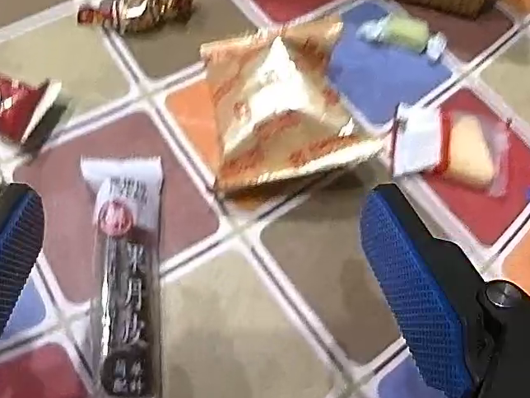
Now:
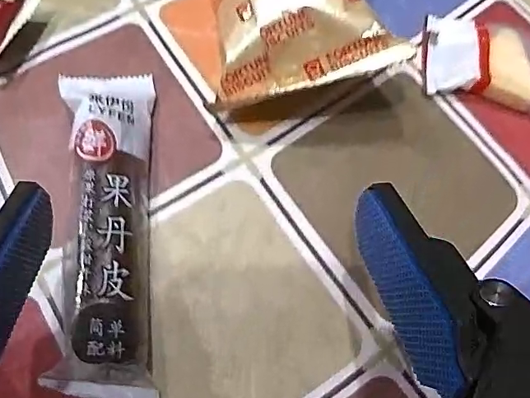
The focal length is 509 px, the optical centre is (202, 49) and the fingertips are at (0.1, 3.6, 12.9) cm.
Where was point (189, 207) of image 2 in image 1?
[192, 270]
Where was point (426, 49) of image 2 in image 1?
[395, 136]
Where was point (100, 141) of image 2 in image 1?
[120, 218]
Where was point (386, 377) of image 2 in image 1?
out of view
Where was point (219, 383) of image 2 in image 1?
out of view
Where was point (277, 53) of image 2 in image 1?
[267, 146]
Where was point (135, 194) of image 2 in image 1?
[148, 260]
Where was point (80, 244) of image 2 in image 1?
[104, 301]
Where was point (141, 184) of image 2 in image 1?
[153, 251]
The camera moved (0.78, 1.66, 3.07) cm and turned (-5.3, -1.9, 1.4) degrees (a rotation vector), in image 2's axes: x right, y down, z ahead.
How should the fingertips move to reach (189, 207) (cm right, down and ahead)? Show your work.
Match in image 1: (192, 270)
Lens distortion: noticeable, but triangulation still works here
Without the rotation = (192, 270) rotated by (5.3, 1.9, -1.4) degrees = (214, 216)
Shift in x = 214 − 189 = 25 px
Pixels from centre = 214 − 202 = 12 px
Depth = (focal length × move right − pixels from centre × move ahead) ÷ shift = (509 × 0.78 − 12 × 3.07) ÷ 25 = (397.02 − 36.84) ÷ 25 = 360.18 ÷ 25 = 14.4 cm
Right of the camera = (x − centre x) × depth ÷ focal length = (189 − 202) × 14.4 ÷ 509 = -0.4 cm
Down from the camera = (y − centre y) × depth ÷ focal length = (207 − 49) × 14.4 ÷ 509 = 4.5 cm
Offset = (right, down, depth) − fingertips = (-0.4, 4.5, 14.4) − (0.1, 3.6, 12.9) = (-0.5, 0.9, 1.5) cm
Between the fingers? maybe
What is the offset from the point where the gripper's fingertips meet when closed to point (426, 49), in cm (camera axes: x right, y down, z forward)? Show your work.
Match in image 1: (395, 136)
Lens distortion: too large to triangulate
Depth ≈ 18.2 cm
Right of the camera ≈ 8.6 cm
Down from the camera ≈ 0.0 cm
Offset = (right, down, depth) − fingertips = (8.6, 0.0, 18.2) − (0.1, 3.6, 12.9) = (8.5, -3.6, 5.3) cm
Between the fingers? no
